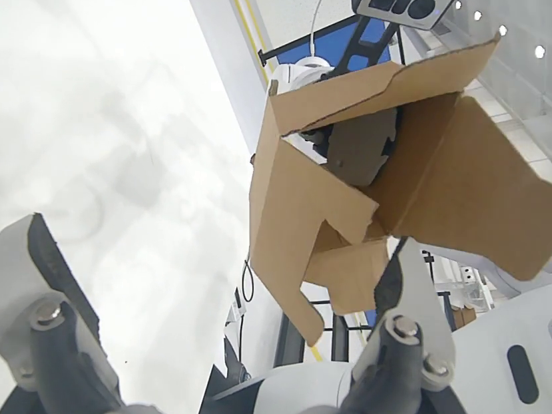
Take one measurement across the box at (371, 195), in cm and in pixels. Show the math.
Actual span: about 12.2 cm
Edge pixels: (250, 232), (517, 152)
Apparent span = sqrt((517 - 250)^2 + (232 - 152)^2) = 279 px
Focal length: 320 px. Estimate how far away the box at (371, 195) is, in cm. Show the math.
Distance = focal length * actual span / apparent span = 320 * 12.2 / 279 = 14.0 cm
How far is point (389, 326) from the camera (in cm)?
8.4
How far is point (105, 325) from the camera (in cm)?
32.7
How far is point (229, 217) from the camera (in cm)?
62.7
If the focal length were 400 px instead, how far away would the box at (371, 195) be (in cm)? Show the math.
Distance = focal length * actual span / apparent span = 400 * 12.2 / 279 = 17.5 cm
